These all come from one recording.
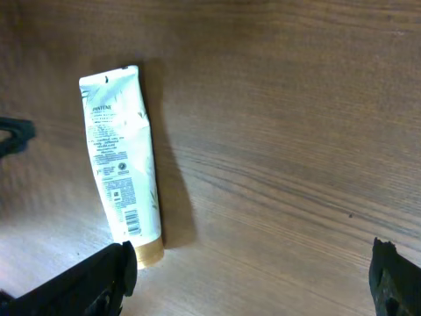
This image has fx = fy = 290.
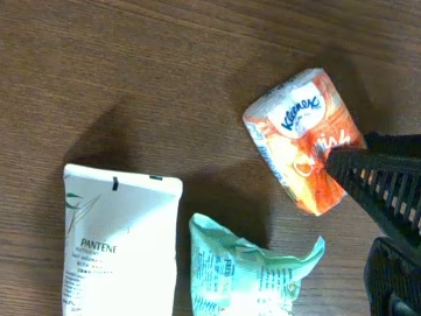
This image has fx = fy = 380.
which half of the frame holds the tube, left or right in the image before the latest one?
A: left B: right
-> A
